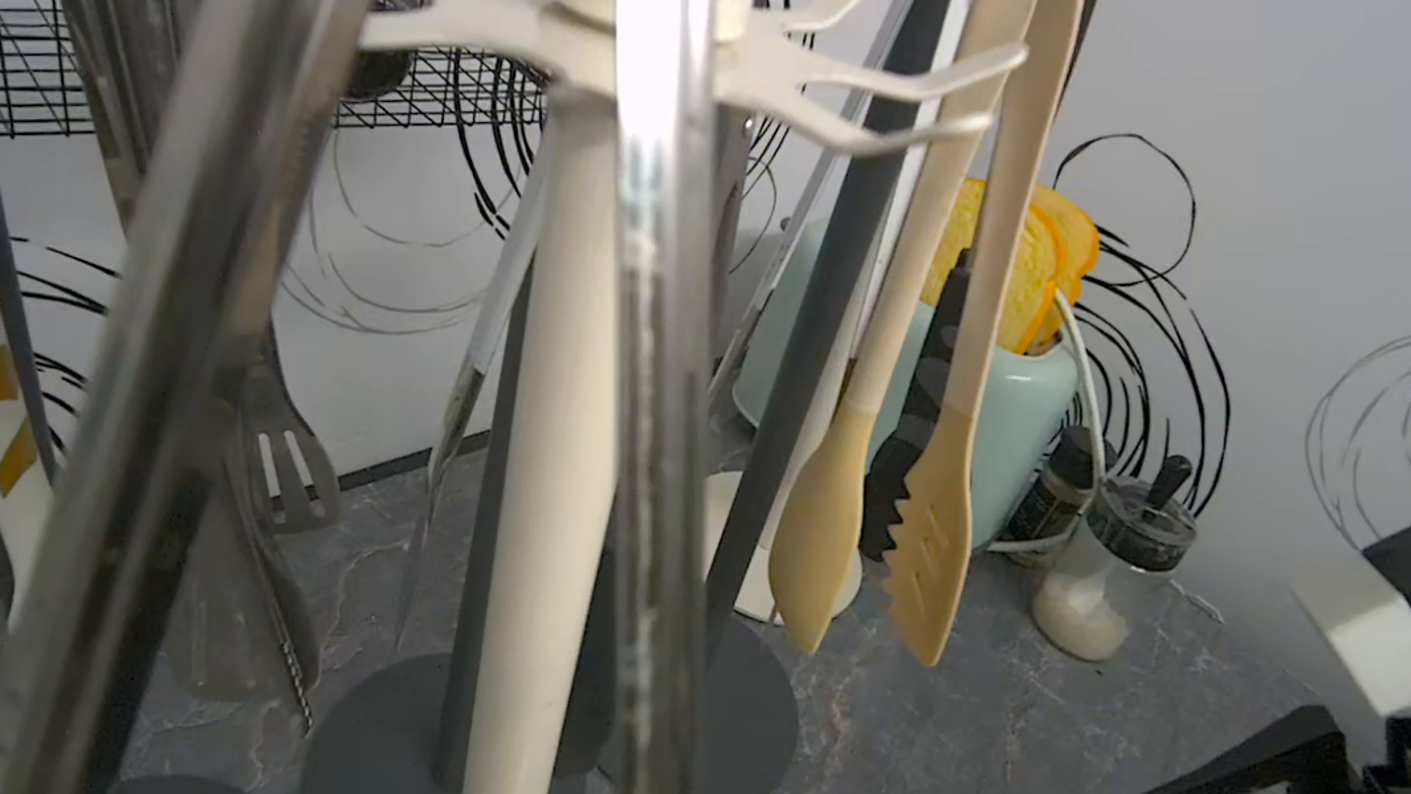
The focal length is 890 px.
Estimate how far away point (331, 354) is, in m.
0.587
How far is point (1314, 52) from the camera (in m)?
0.617
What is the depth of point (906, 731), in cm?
54.4
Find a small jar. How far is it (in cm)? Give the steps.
Location: (1109, 587)
Opposite edges: (1070, 653), (1172, 486)
Size in pixels = √((1172 − 1070)² + (653 − 486)²) = 196 px
Physical size ≈ 13.2 cm
Depth = focal length × physical size ÷ size in pixels = 890 × 13.2 ÷ 196 = 59.9 cm
